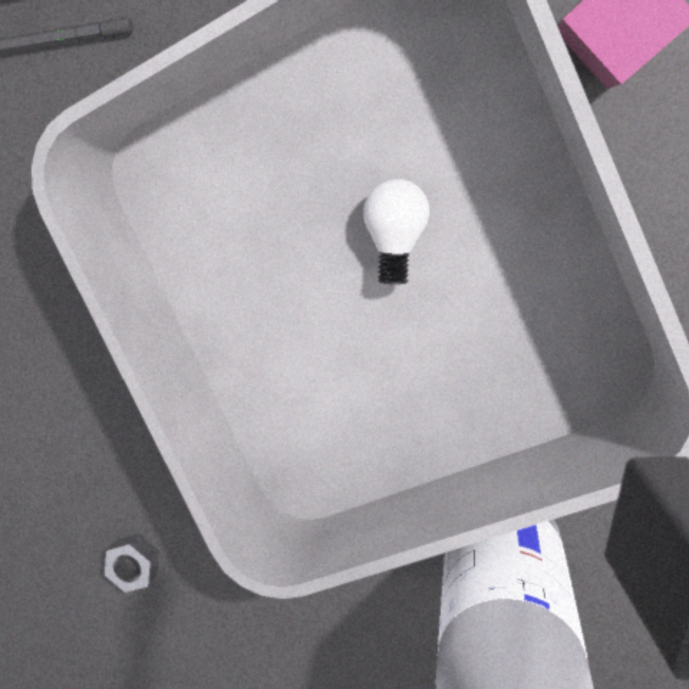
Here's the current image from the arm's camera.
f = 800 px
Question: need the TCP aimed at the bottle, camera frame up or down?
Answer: Down, in its own frame.

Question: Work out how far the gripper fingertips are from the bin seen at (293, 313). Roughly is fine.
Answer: 0.28 m.

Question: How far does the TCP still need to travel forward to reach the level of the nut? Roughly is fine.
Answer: The nut is 0.26 m ahead.

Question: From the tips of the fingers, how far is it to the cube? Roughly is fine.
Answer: 0.27 m from the fingertips.

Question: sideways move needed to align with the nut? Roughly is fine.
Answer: 0.07 m left, approximately.

